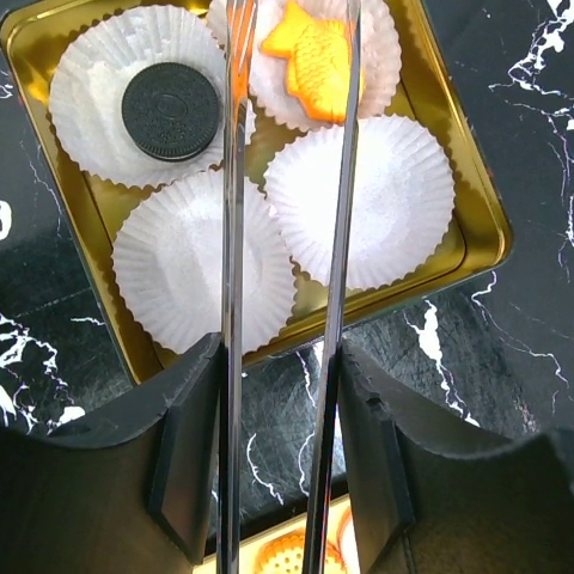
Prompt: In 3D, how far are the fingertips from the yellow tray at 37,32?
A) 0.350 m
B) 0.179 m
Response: B

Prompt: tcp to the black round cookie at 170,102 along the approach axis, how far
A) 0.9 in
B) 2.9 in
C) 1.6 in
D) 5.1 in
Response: D

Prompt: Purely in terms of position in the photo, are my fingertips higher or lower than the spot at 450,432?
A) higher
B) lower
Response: A

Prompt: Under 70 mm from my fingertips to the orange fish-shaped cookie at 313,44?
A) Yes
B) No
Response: B

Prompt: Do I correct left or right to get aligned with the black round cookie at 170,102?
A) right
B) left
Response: B

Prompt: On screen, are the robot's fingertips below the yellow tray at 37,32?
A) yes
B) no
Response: A

